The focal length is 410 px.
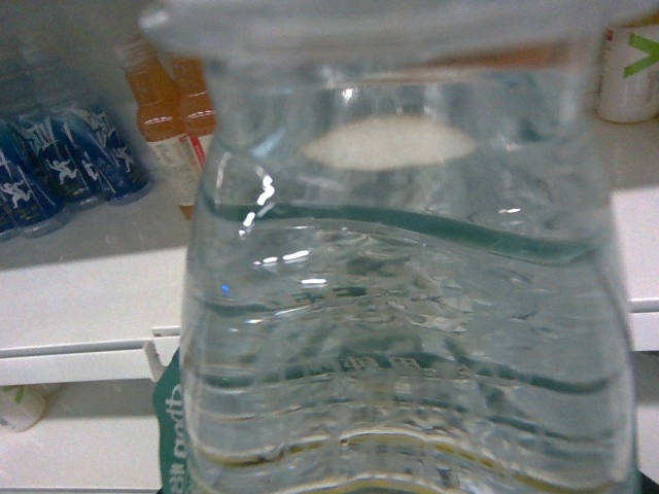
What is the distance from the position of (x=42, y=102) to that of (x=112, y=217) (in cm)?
16.4

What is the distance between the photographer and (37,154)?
56.5 centimetres

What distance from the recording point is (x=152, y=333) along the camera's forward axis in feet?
1.147

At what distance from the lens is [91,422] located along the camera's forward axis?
681 mm

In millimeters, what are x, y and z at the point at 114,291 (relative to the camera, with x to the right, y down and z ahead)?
(-228, 35, 422)

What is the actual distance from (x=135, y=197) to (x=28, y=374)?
11.62 inches

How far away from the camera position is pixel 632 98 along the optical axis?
441mm

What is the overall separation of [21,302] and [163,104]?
26.4 centimetres

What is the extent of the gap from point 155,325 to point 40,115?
0.393m

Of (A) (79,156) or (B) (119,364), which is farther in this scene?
(A) (79,156)

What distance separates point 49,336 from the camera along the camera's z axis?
382 mm

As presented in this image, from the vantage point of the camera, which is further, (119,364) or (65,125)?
(65,125)

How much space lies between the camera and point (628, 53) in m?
0.420

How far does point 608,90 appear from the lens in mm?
455

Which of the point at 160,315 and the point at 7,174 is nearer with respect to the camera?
the point at 160,315

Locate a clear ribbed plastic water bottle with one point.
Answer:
(412, 310)

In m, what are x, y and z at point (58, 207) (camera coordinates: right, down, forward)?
(-0.397, -0.071, 0.585)

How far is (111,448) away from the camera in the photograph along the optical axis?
0.630 metres
